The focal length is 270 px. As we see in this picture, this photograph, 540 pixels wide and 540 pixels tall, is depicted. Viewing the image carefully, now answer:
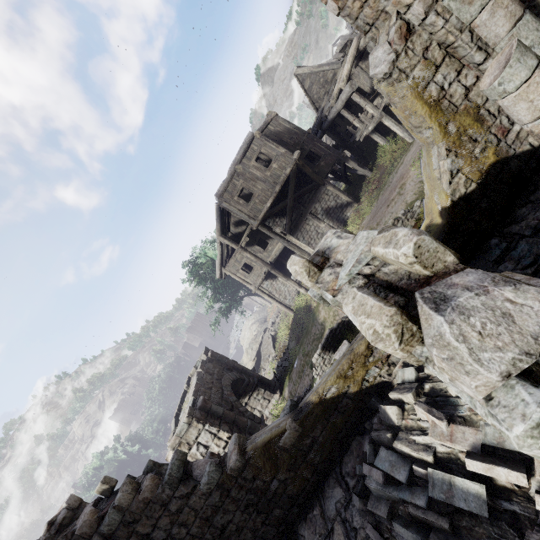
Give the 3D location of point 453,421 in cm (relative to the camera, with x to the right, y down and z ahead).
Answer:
(306, 252, 450)

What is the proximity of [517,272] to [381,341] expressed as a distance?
5589 mm

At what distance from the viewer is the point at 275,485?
22.1ft

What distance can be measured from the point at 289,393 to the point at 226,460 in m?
9.75

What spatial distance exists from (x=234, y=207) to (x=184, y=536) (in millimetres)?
14623

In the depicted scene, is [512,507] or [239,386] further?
[239,386]

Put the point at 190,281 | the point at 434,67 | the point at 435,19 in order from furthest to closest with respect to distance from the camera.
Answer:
the point at 190,281 > the point at 434,67 > the point at 435,19

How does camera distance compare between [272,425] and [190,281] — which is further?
[190,281]

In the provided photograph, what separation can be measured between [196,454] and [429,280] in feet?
42.6

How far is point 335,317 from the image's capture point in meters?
14.1

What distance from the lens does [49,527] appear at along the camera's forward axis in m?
6.74

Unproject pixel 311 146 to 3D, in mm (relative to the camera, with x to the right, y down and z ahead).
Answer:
(2867, -8484, 18531)

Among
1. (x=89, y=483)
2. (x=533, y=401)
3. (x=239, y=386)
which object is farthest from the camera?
(x=89, y=483)

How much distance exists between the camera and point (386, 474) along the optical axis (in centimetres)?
489

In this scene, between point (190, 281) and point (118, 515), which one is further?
point (190, 281)

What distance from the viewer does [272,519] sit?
6914 millimetres

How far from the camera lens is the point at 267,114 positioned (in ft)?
60.0

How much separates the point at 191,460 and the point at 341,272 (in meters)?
12.6

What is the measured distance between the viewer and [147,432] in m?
53.0

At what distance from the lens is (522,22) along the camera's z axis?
15.9ft

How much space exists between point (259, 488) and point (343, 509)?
204cm

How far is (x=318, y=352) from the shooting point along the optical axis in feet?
41.2

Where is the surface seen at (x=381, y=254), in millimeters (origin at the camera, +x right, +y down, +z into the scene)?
(801, -112, 1934)
